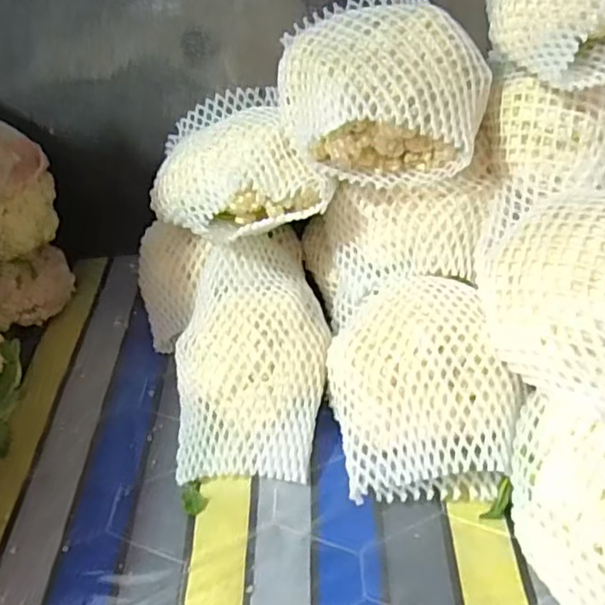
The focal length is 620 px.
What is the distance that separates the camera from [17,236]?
27.27 inches

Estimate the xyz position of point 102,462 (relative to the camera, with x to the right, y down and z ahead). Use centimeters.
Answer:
(-19.7, 15.7, 61.1)

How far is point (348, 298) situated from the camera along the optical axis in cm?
65.5

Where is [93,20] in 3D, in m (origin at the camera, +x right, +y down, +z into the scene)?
(-0.229, -0.310, 0.680)

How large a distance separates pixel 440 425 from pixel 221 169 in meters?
0.312

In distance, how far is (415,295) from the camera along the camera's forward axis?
59.2 cm

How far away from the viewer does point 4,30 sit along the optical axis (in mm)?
679

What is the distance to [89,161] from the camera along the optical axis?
0.777 meters

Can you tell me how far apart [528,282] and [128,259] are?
551 millimetres

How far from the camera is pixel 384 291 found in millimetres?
619

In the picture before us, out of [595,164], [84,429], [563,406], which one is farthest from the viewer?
[84,429]

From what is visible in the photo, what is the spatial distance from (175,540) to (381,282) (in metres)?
0.311

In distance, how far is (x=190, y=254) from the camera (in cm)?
69.3

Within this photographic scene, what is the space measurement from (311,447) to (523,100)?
381mm

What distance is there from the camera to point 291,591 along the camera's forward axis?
19.87 inches

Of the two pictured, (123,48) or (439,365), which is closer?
(439,365)

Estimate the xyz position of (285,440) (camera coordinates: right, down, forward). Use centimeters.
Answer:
(-1.6, 12.9, 58.3)

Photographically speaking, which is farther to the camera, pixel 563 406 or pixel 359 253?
pixel 359 253

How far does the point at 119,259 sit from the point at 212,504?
0.404 metres

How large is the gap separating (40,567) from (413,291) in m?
0.414

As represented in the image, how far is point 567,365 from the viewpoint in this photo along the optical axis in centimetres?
45.6

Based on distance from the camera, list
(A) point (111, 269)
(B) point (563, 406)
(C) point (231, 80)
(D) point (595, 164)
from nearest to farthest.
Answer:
(B) point (563, 406), (D) point (595, 164), (C) point (231, 80), (A) point (111, 269)

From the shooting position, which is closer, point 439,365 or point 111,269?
point 439,365
